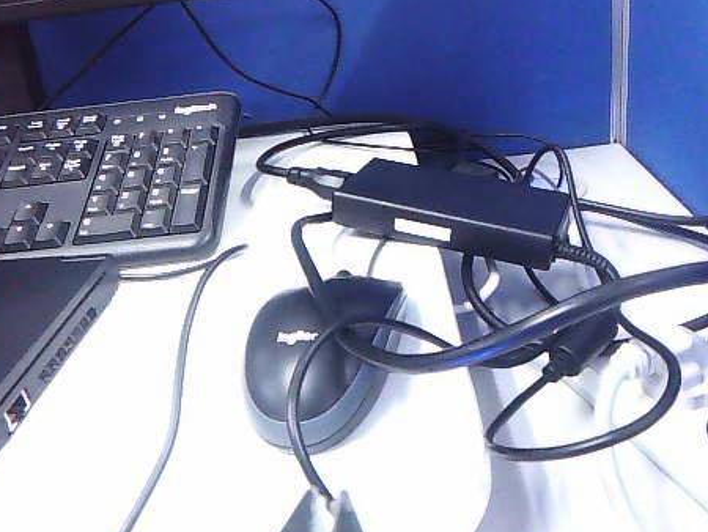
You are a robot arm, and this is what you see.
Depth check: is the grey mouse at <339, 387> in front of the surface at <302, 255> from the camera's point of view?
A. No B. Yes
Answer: B
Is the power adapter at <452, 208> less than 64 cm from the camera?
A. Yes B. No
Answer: A
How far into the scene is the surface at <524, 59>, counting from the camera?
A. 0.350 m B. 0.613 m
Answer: B
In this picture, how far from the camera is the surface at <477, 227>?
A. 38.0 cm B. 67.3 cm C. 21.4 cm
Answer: A
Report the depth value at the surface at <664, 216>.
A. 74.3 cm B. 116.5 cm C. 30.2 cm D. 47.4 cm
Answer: D
